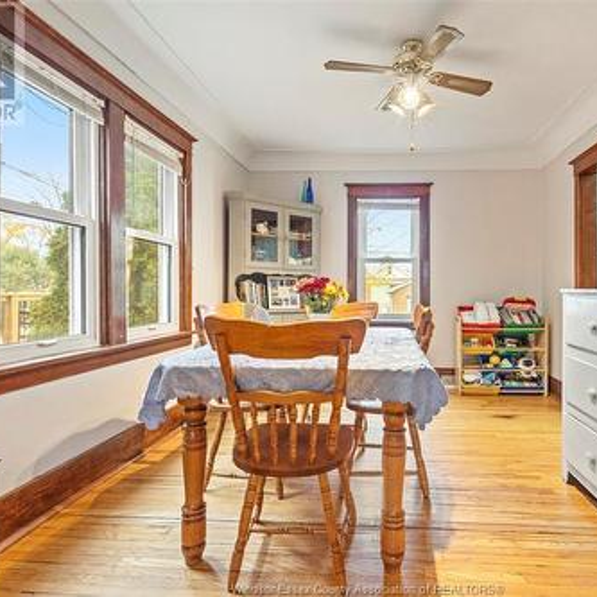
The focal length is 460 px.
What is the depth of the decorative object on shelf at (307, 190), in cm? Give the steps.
Edges: (309, 176), (309, 204)
Actual size ≈ 30.5 cm
Apparent size = 204 - 176 = 28 px
Depth = focal length × actual size / apparent size = 460 × 30.5 / 28 = 501.1 cm
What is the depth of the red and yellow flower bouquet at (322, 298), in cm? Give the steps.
Edges: (297, 292), (348, 292)
Actual size ≈ 29.2 cm
Apparent size = 348 - 297 = 51 px
Depth = focal length × actual size / apparent size = 460 × 29.2 / 51 = 263.4 cm
